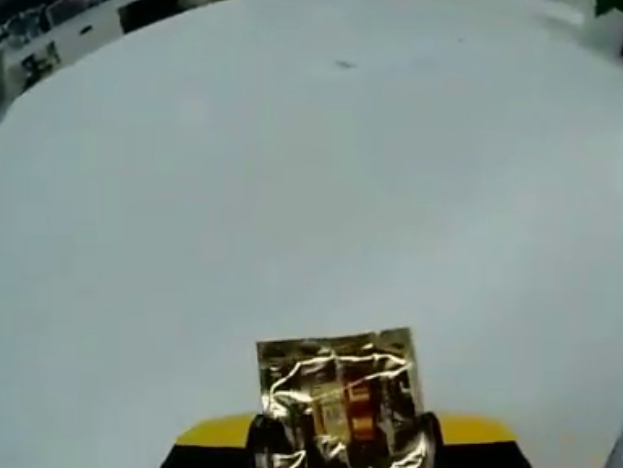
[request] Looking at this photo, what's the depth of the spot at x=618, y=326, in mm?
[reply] Roughly 124 millimeters.
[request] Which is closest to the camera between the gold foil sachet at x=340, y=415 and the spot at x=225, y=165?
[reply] The gold foil sachet at x=340, y=415.
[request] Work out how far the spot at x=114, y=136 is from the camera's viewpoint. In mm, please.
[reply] Roughly 269 millimeters.
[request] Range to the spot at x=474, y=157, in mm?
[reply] Roughly 211 millimeters.
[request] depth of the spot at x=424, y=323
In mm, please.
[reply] Roughly 140 millimeters.
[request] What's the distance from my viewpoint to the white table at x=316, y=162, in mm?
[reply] Roughly 213 millimeters.
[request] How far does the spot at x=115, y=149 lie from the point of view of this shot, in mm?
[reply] Roughly 253 millimeters.
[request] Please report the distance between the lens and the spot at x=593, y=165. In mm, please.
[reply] Roughly 209 millimeters.
